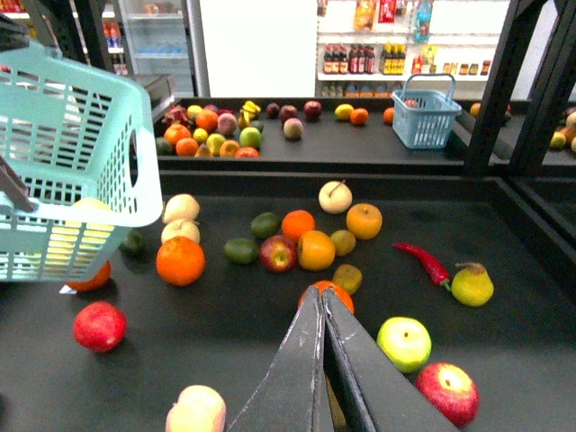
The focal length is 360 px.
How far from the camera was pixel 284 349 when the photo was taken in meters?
0.072

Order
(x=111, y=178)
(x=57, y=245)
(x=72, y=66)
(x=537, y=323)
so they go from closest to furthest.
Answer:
(x=57, y=245) → (x=72, y=66) → (x=111, y=178) → (x=537, y=323)

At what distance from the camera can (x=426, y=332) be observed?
22.26 inches

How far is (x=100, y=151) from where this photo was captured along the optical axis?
59.5 cm

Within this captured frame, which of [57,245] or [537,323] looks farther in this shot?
[537,323]

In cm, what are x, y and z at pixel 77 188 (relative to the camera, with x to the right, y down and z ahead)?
(-36.0, -5.4, 61.0)

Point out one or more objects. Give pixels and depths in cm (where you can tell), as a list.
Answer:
- large orange (179, 260): 69.8 cm
- yellow pear (471, 284): 66.4 cm
- pale yellow fruit (77, 225)

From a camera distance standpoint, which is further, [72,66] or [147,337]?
[147,337]

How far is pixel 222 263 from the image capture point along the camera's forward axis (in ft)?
2.604

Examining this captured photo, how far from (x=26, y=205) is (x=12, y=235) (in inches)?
3.20

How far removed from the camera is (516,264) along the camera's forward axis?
799mm

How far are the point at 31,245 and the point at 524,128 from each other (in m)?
1.194

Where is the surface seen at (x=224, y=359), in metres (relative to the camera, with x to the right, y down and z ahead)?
(-0.105, 0.232, 0.594)

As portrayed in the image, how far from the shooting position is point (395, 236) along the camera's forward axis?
0.890 m

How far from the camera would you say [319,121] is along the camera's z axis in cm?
171.5

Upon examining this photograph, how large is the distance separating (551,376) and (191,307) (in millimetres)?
624

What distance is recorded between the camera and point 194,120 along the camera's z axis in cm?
161.2

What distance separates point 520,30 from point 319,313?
105.2 centimetres
